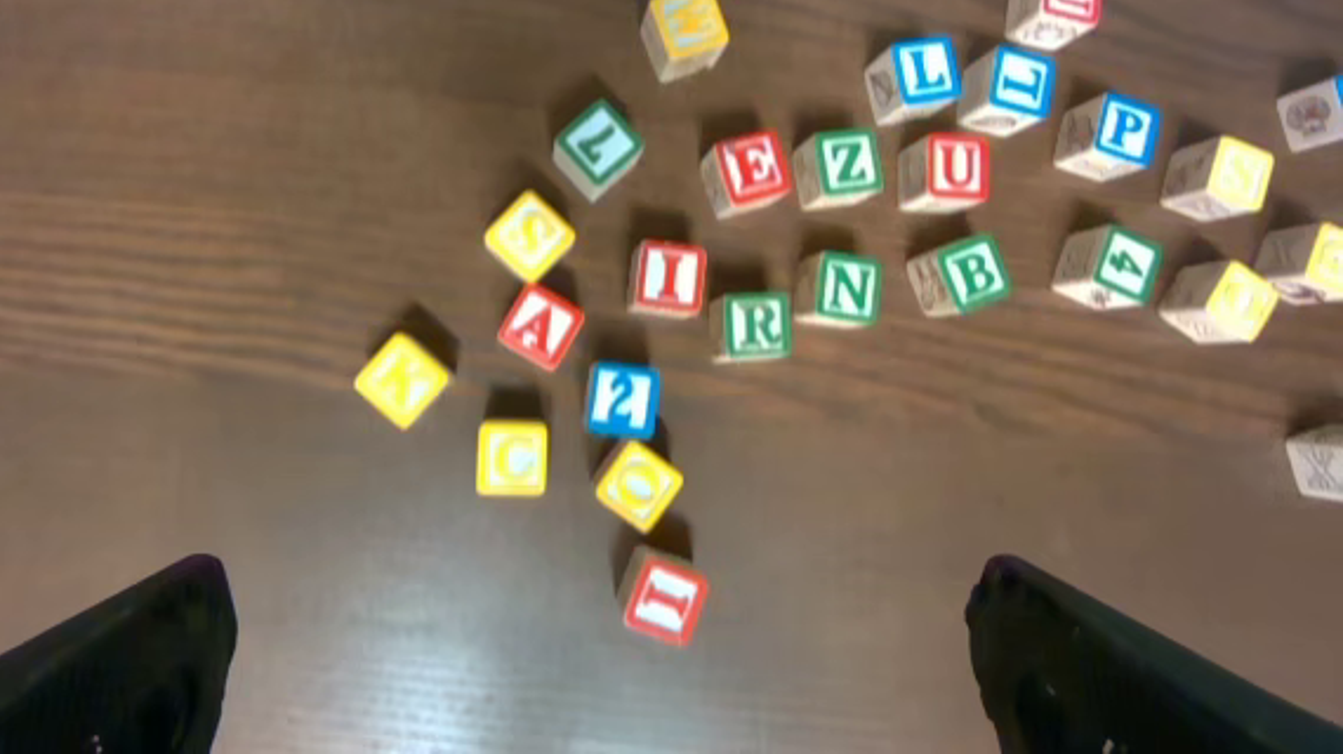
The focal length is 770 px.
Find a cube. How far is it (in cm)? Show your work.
Pixel: (1110, 258)
Edge pixels: (1094, 308), (1120, 230)
Span in the image = sqrt((1120 - 1094)**2 + (308 - 230)**2) = 82 px
True span ~ 4.0 cm
Distance from the camera = focal length * true span / span in the image = 770 * 4.0 / 82 = 37.6 cm
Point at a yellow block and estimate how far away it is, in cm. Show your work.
Pixel: (528, 236)
Edge pixels: (504, 212), (555, 263)
Span in the image = sqrt((555 - 504)**2 + (263 - 212)**2) = 72 px
True span ~ 3.2 cm
Distance from the camera = focal length * true span / span in the image = 770 * 3.2 / 72 = 34.2 cm
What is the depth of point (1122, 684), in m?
0.069
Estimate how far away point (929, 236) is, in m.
0.386
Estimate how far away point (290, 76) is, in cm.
36.2
